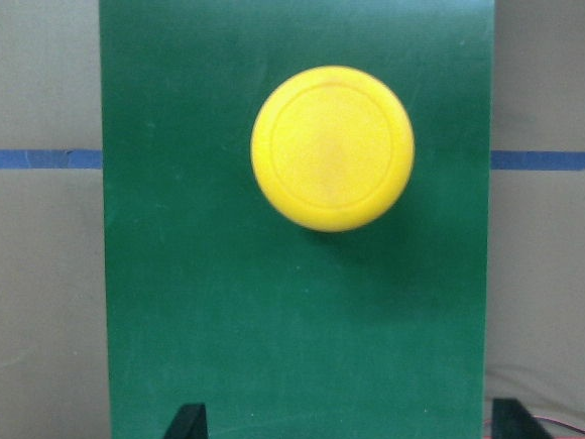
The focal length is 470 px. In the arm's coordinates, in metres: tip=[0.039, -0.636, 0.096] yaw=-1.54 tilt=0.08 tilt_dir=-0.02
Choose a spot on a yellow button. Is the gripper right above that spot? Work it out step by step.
Yellow button: at (332, 148)
Spot straight below the gripper: (341, 385)
Gap right in the picture ≈ -0.003 m
Gap up in the picture ≈ 0.085 m
Picture right, in the arm's axes = (cos(yaw), sin(yaw)) = (cos(-1.54), sin(-1.54)) = (0.031, -1.000)
Picture up, in the arm's axes = (-sin(yaw), cos(yaw)) = (1.000, 0.031)
Move = gap right × picture right + gap up × picture up = -0.003 × (0.031, -1.000) + 0.085 × (1.000, 0.031) = (0.085, 0.006) m
Target = tip + move = (0.039, -0.636) + (0.085, 0.006) = (0.124, -0.630) m
Length of the move = √(0.085² + 0.006²) = 0.085 m
Lined up (within 0.02 m)? 0.085 ≥ 0.02, so no
